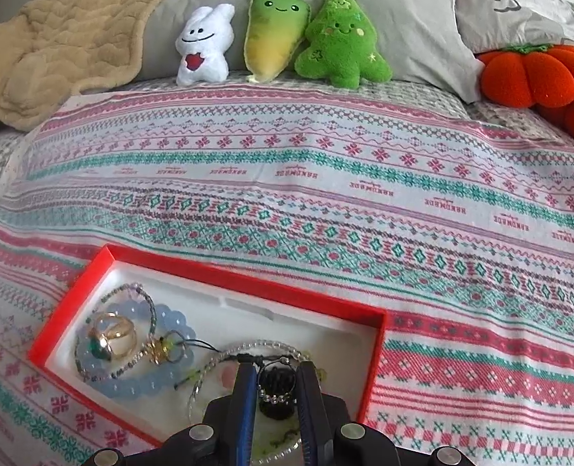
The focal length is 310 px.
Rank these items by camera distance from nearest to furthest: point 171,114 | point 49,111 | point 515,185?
point 515,185
point 171,114
point 49,111

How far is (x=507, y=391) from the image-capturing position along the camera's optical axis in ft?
0.45

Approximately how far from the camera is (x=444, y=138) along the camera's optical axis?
12.16 inches

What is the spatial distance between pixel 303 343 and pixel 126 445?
122 mm

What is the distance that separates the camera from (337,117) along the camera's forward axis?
33.5 centimetres

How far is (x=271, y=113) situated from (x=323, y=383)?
0.31 metres

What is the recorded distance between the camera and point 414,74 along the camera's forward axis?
1.789 feet

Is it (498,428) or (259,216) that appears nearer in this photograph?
(498,428)

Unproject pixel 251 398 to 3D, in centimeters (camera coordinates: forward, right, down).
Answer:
(8.9, -1.1, 5.2)

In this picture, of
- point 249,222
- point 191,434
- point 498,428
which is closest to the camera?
point 191,434

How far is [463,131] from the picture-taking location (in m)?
0.31

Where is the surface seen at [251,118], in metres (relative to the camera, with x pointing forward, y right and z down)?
(0.355, -0.040, -0.137)

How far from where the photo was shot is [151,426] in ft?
0.38

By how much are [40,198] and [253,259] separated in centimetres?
31.6

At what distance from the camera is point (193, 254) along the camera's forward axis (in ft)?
0.75

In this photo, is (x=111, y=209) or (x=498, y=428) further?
(x=111, y=209)

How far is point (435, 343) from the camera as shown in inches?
6.63

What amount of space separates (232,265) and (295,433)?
0.13 m

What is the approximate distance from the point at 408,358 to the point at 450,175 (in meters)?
0.20

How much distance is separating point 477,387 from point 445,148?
0.802 feet

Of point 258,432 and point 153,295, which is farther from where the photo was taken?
point 153,295

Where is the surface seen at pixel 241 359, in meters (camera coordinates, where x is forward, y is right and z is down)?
(0.139, -0.022, 0.059)

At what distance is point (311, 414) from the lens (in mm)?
78
